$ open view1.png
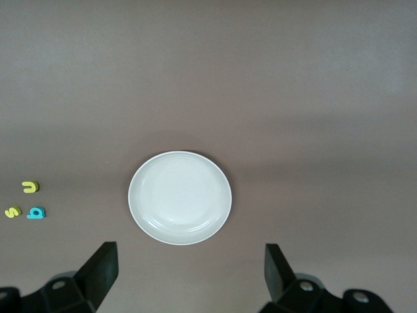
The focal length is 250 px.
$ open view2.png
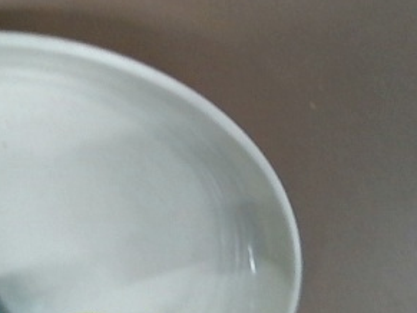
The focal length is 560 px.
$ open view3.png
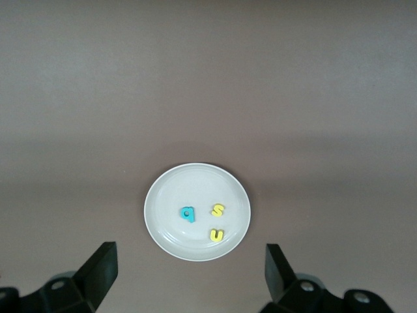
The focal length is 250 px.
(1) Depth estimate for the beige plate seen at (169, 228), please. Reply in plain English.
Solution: I'd say 49.3 centimeters.
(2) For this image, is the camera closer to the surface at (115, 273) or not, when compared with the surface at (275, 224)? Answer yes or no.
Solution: Yes.
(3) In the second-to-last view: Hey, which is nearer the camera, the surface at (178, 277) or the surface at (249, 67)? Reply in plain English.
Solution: That's the surface at (249, 67).
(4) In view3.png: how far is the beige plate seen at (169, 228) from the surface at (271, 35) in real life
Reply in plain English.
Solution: It comes to 39.5 centimeters.
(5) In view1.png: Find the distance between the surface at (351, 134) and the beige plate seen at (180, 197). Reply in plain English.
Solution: That's roughly 35.3 centimeters.
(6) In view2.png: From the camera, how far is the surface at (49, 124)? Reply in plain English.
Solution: About 16.2 centimeters.
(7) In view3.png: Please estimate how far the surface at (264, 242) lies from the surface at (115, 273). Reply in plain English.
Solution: About 40.6 centimeters apart.
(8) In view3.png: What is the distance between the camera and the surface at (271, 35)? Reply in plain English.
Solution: Roughly 42.1 centimeters.
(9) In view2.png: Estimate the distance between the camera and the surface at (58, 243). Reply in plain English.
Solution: That's 18.5 centimeters.
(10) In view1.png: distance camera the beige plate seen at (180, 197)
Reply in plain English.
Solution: Around 50.4 centimeters.
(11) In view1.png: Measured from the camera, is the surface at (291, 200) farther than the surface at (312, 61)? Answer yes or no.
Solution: Yes.
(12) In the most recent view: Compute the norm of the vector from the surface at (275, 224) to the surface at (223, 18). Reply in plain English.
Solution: It comes to 38.6 centimeters.
